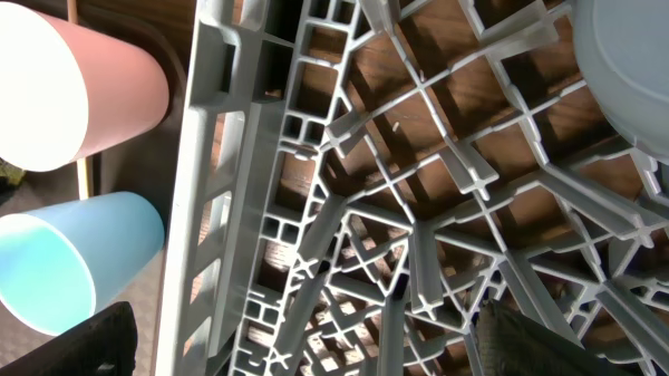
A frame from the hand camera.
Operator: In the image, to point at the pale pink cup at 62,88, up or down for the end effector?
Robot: up
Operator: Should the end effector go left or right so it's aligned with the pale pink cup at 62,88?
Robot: left
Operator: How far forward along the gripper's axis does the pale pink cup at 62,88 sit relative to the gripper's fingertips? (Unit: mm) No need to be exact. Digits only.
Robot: 101
